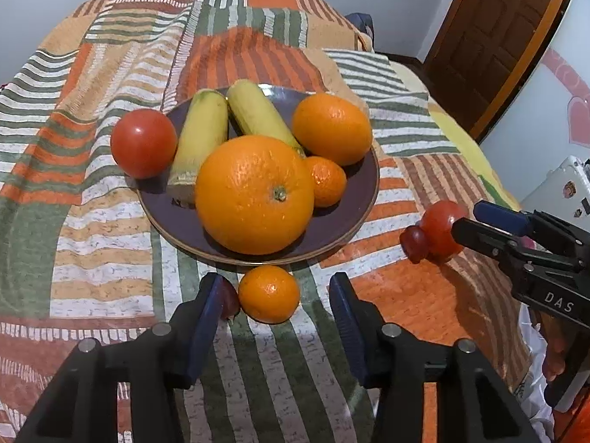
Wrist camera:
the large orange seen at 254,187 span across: 0.062 meters
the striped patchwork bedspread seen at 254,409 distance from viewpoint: 0.109 meters
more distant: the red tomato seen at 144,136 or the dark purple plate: The dark purple plate
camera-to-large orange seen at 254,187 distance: 0.122 meters
